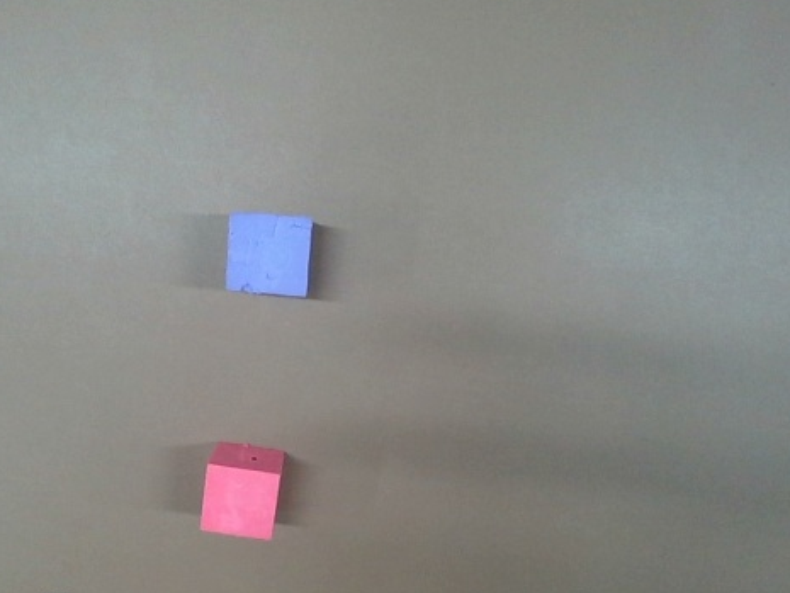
measured depth of the pinkish-red cube seen at x=242, y=493 (centimetres):
54.0
breadth of the pinkish-red cube seen at x=242, y=493 (centimetres):
6.3
